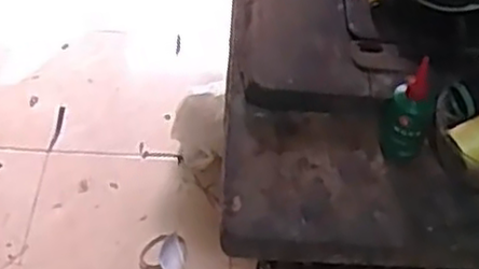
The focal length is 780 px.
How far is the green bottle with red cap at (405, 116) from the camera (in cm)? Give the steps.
Edges: (424, 57), (393, 161)
True span ≈ 10.4 cm
Apparent span = √((424 - 393)² + (161 - 57)²) = 109 px
Distance from the camera = focal length × true span / apparent span = 780 × 10.4 / 109 = 74.4 cm
